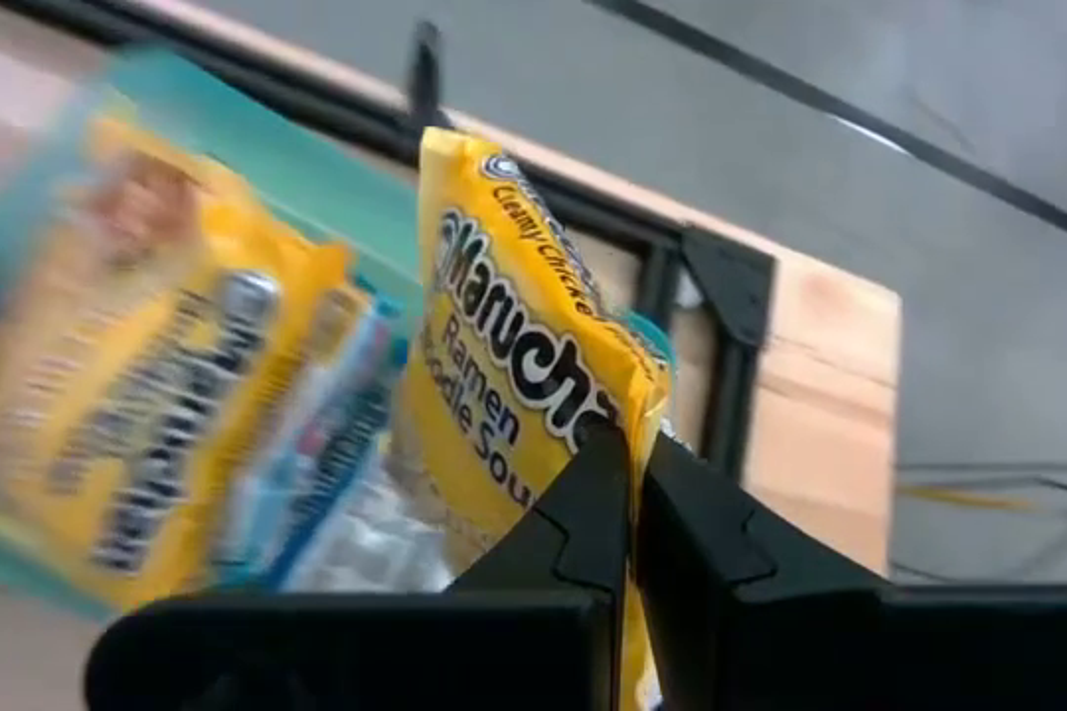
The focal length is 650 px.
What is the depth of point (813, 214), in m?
1.636
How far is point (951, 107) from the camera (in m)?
1.938
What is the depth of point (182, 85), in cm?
25.7
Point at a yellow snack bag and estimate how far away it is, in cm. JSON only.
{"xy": [135, 358], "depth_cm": 19.5}
